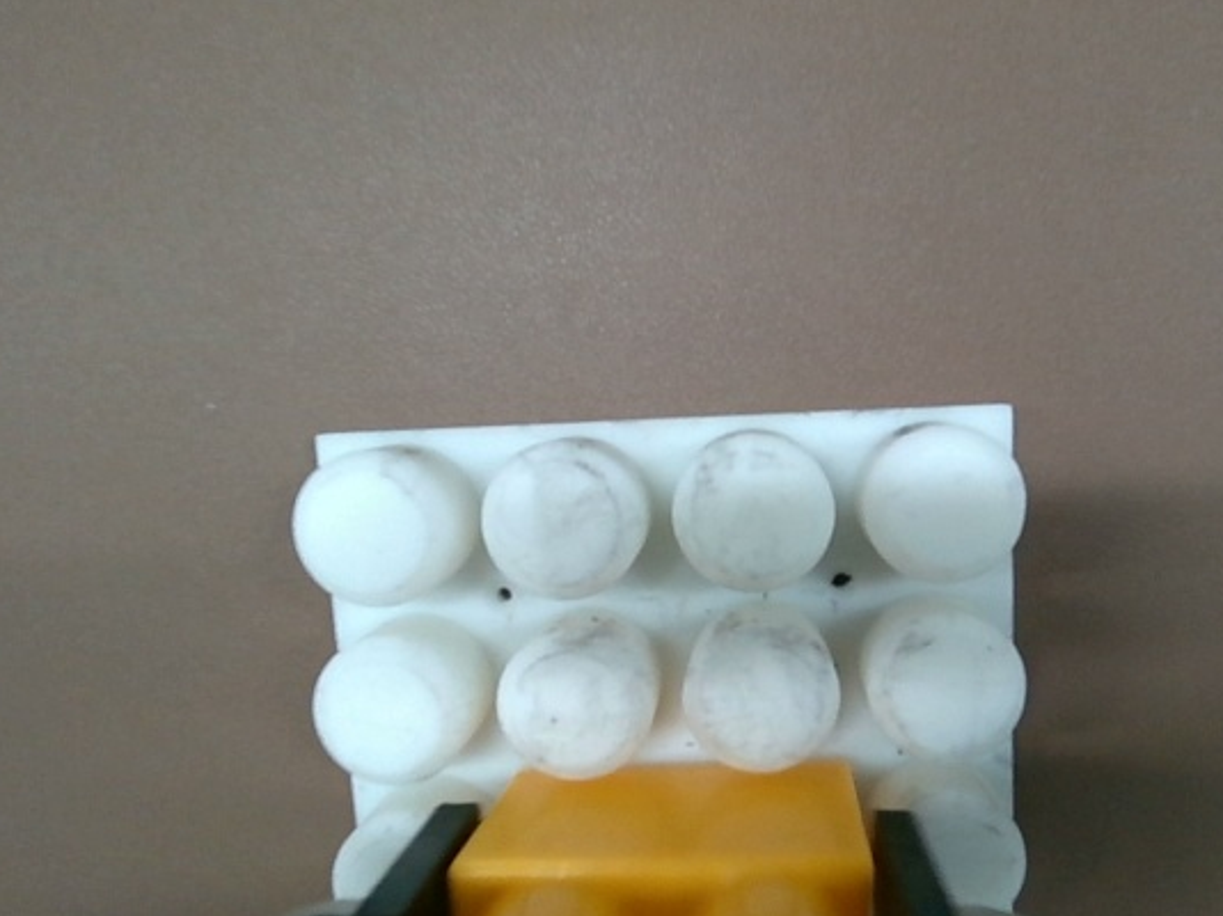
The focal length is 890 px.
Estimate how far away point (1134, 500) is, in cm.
16.5
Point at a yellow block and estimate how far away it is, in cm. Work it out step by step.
Pixel: (669, 887)
Edges: (452, 904), (871, 904)
Apparent size = 871 - 452 = 419 px
True size ≈ 6.0 cm
Depth = focal length * true size / apparent size = 890 * 6.0 / 419 = 12.7 cm
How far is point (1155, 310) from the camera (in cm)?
16.0
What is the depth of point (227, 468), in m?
0.17
